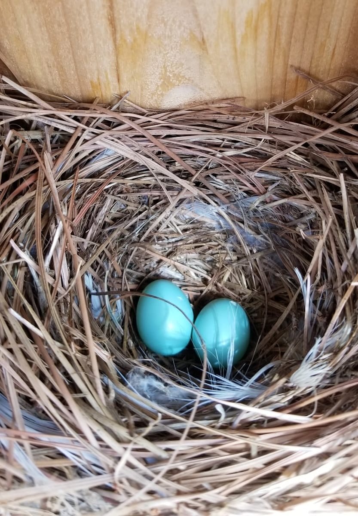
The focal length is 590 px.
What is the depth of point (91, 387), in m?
0.13
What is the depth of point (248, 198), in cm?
16.3
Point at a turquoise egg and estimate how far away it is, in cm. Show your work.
Position in the image: (164, 318)
Edge pixels: (159, 279), (169, 355)
Size in the image = √((169 − 159)² + (355 − 279)²) = 77 px
Real size ≈ 2.0 cm
Depth = focal length × real size / size in the image = 590 × 2.0 / 77 = 15.3 cm
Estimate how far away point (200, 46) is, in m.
0.14
